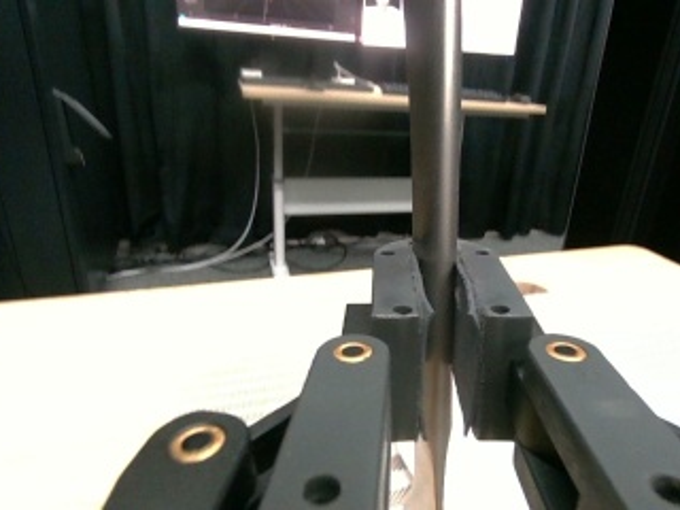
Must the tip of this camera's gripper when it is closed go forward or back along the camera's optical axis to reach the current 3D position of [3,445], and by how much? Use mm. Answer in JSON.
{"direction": "forward", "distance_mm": 176}

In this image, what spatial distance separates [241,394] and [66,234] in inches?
46.76

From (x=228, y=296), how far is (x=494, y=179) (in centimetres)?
208.4

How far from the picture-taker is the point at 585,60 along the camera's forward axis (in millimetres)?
2125

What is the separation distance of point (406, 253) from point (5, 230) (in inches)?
55.32

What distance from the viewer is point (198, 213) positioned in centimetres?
198.1

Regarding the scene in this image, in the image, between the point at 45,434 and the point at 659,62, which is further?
the point at 659,62

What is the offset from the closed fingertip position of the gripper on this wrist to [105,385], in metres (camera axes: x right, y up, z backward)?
(-0.183, -0.083, -0.224)

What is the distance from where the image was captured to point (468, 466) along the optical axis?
266 millimetres

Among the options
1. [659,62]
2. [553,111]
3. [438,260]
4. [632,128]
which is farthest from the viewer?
[553,111]

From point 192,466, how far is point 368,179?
1.878m

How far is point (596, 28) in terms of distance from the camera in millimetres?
2041

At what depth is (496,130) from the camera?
217.3 cm

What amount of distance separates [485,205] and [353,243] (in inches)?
28.66

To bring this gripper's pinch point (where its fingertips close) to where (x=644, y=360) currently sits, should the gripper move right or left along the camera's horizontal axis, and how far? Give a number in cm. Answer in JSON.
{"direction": "right", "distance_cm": 24.1}

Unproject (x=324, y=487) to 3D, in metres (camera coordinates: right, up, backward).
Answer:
(-0.002, -0.025, -0.049)

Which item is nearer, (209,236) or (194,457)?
(194,457)

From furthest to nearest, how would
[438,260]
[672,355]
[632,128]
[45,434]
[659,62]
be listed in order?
[632,128] → [659,62] → [672,355] → [45,434] → [438,260]

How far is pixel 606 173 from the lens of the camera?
1.331 metres

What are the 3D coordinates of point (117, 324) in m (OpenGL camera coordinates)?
(-0.185, -0.058, -0.406)

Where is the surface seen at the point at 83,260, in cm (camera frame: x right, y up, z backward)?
(-73.0, -1.5, -139.9)

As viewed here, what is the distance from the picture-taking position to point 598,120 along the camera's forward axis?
130.2 cm

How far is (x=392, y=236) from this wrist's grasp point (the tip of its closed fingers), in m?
2.149

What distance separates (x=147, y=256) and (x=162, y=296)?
63.93 inches

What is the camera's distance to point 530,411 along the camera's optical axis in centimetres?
6.9

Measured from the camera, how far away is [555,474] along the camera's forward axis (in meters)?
0.063

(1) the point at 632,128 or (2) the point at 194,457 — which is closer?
(2) the point at 194,457
